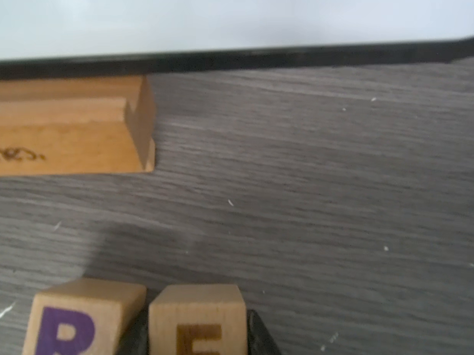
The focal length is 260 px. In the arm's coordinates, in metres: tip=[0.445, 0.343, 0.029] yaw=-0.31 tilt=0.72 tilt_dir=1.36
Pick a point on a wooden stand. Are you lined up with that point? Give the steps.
Wooden stand: at (50, 126)
Spot straight below the gripper: (213, 320)
Offset right in the picture ≈ -0.036 m
Offset up in the picture ≈ 0.050 m
Picture right, in the arm's axes = (cos(yaw), sin(yaw)) = (cos(-0.31), sin(-0.31)) = (0.952, -0.305)
Picture up, in the arm's axes = (-sin(yaw), cos(yaw)) = (0.305, 0.952)
Move = offset right × picture right + offset up × picture up = -0.036 × (0.952, -0.305) + 0.050 × (0.305, 0.952) = (-0.019, 0.059) m
Goal = tip + move = (0.445, 0.343) + (-0.019, 0.059) = (0.426, 0.402) m
Length of the move = √((-0.019)² + 0.059²) = 0.062 m
Lined up (within 0.02 m)? 0.062 ≥ 0.02, so no
